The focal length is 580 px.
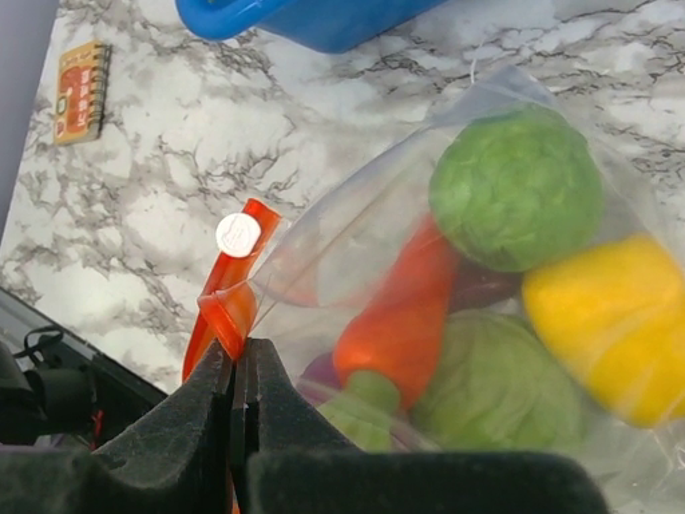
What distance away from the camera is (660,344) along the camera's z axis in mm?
267

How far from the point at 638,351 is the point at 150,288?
400mm

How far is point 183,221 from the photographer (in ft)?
1.677

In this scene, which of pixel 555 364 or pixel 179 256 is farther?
pixel 179 256

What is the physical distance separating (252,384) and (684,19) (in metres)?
0.337

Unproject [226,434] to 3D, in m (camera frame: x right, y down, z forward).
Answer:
(-0.019, 0.028, 0.090)

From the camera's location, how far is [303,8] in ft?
1.172

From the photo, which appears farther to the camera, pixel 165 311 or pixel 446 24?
pixel 165 311

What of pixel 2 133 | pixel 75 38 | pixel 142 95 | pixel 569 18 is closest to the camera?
pixel 569 18

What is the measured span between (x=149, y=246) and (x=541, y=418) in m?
0.383

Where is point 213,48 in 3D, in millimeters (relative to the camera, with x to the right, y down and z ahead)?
(-117, -187, 516)

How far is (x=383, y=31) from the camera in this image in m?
0.423

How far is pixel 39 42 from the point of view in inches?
27.11

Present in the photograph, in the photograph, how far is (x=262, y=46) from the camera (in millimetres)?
486

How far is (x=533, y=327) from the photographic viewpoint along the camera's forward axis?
0.928 feet

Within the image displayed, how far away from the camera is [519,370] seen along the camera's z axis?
276 mm

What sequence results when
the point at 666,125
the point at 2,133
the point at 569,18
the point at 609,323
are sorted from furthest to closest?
1. the point at 2,133
2. the point at 569,18
3. the point at 666,125
4. the point at 609,323

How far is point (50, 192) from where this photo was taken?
0.628 metres

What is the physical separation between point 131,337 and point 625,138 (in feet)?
1.398

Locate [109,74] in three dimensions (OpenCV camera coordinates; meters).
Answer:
(-0.247, -0.193, 0.592)

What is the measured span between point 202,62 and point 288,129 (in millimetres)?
128

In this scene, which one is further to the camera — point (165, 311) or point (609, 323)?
point (165, 311)

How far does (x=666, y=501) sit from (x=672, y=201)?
6.07 inches
